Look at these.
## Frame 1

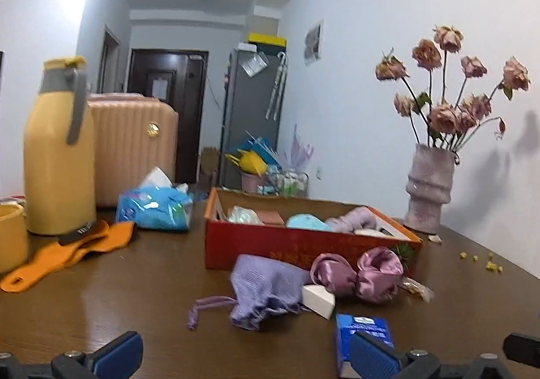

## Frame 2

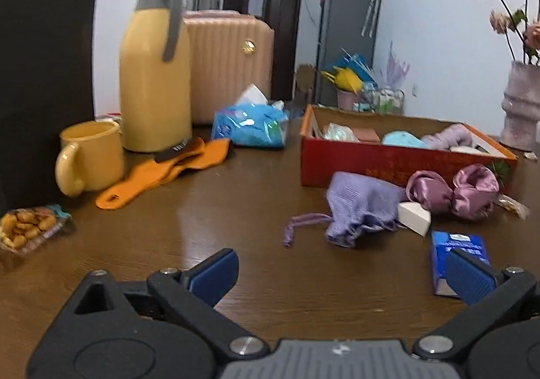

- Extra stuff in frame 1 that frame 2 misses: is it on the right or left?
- right
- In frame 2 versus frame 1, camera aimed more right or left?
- left
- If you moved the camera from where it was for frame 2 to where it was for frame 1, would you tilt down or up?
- up
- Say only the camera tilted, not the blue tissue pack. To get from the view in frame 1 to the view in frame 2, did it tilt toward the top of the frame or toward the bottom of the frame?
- toward the bottom of the frame
